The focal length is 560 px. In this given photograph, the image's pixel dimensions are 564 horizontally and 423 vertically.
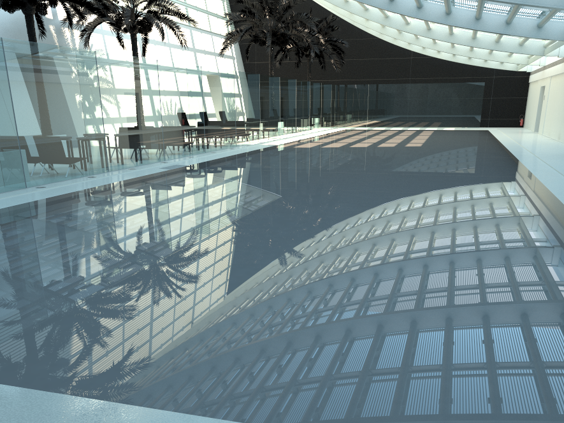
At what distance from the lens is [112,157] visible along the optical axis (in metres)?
13.9

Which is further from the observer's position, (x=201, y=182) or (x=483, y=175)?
(x=483, y=175)

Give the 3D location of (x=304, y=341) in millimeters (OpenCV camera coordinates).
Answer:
(159, 890, 3742)

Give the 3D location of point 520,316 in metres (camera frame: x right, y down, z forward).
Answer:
(1.83, 0.80, 4.19)

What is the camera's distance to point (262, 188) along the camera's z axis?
1109 cm

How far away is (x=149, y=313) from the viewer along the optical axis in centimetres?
432

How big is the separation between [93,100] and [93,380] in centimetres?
1102

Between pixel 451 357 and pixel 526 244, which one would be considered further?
pixel 526 244

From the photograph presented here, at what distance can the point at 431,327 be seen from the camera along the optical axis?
398 cm

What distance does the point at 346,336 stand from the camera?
3.83m

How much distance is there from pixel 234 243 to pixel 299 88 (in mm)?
24253

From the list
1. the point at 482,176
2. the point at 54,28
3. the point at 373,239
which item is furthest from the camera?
the point at 54,28

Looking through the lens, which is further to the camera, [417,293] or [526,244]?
[526,244]

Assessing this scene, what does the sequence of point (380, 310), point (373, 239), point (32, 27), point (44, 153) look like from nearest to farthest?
point (380, 310) → point (373, 239) → point (44, 153) → point (32, 27)

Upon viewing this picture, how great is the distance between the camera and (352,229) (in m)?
7.34

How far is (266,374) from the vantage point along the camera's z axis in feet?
10.7

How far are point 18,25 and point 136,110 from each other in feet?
28.3

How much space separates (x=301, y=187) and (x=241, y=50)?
105 feet

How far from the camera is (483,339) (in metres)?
3.77

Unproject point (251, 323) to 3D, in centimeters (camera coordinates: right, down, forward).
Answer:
(-23, 83, 409)

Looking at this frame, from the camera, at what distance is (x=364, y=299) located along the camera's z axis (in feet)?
15.2

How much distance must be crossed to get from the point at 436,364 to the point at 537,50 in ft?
80.1

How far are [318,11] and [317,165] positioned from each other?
88.0 ft
